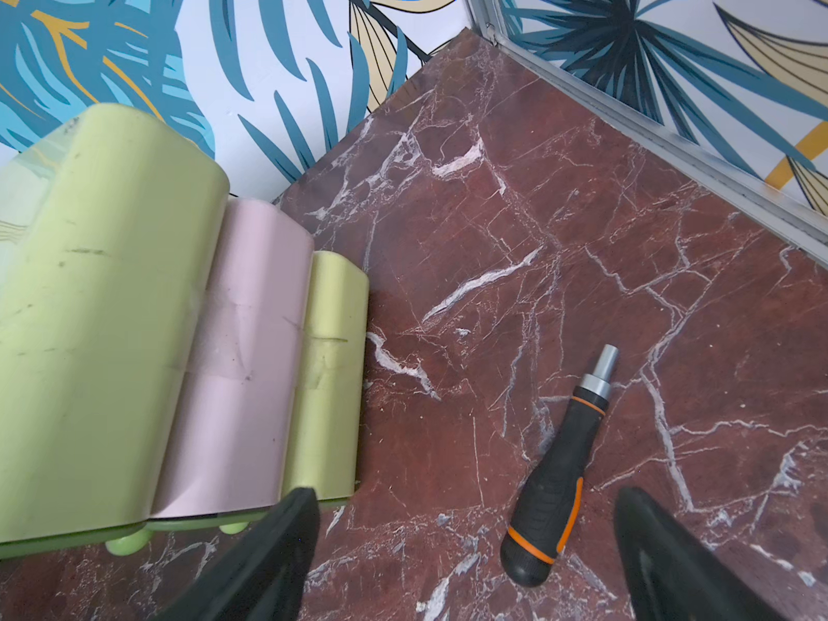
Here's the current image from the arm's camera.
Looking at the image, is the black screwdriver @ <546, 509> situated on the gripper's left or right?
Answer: right
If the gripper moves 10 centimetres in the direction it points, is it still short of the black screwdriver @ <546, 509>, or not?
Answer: No.
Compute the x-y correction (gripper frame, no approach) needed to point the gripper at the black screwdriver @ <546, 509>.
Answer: 4.9 centimetres to the right, then 11.2 centimetres down.
